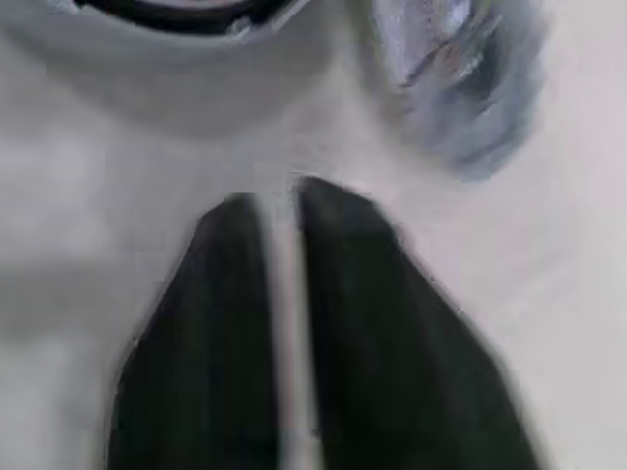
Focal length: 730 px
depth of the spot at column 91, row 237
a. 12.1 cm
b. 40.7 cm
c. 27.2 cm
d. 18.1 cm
a. 12.1 cm

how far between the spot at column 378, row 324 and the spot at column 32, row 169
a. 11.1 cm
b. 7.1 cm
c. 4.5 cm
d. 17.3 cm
b. 7.1 cm

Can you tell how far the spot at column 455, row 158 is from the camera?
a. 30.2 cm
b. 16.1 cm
b. 16.1 cm

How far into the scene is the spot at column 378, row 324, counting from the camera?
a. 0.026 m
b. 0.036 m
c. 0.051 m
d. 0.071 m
d. 0.071 m

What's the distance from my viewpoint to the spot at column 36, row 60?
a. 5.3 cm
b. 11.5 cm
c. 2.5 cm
b. 11.5 cm

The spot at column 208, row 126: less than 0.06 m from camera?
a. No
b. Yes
a. No

